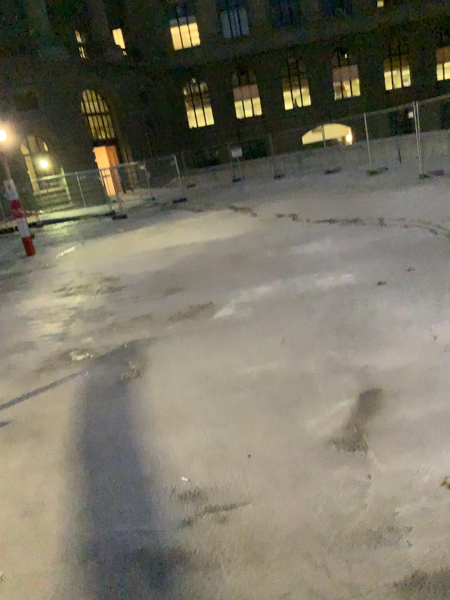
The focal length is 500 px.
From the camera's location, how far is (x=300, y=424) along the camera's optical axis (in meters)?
3.05

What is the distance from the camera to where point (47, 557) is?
2373 millimetres

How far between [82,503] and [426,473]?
1782 mm

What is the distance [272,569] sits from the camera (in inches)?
82.8

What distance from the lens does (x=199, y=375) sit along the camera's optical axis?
157 inches

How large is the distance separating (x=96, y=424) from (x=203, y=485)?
1124mm

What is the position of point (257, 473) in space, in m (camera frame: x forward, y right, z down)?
(2.66, 0.18, 0.96)

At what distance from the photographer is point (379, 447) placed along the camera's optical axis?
2.67 meters

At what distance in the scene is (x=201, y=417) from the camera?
3318 mm

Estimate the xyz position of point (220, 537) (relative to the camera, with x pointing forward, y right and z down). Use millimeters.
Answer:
(2303, -16, 1122)

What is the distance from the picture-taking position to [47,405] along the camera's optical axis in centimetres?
388

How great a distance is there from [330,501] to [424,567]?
503 millimetres

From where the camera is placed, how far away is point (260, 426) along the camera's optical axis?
10.2 ft

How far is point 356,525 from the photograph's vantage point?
2.22 meters

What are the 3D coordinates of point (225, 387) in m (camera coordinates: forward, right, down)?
(3.71, 0.01, 0.69)

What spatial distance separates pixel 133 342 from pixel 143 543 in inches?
109
